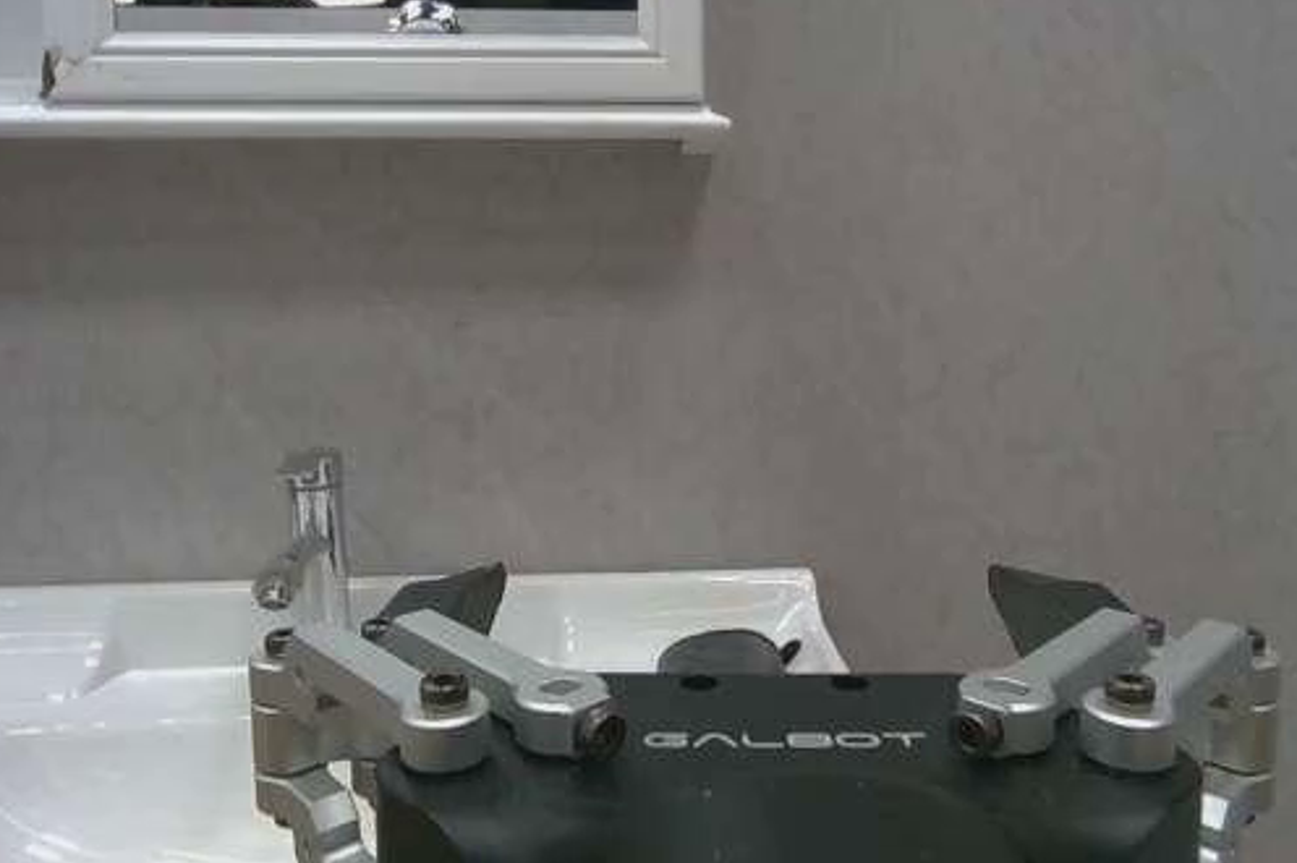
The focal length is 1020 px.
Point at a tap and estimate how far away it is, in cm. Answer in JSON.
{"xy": [320, 545], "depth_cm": 77.5}
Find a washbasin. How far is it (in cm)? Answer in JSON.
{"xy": [69, 819], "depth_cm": 70.9}
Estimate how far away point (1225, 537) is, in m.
0.94
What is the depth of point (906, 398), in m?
0.91
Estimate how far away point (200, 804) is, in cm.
73.5
